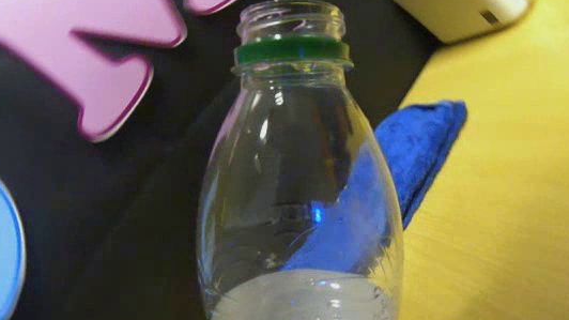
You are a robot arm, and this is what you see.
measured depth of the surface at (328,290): 8.1 cm
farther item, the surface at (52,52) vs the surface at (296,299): the surface at (52,52)
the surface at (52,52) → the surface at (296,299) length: 42.2 cm
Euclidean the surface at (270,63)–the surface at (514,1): 47.5 cm
